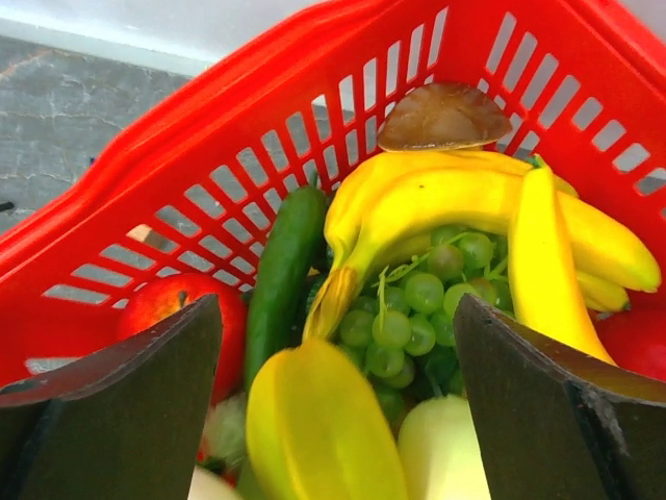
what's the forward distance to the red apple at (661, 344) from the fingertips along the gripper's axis 26 mm
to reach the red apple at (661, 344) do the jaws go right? Yes
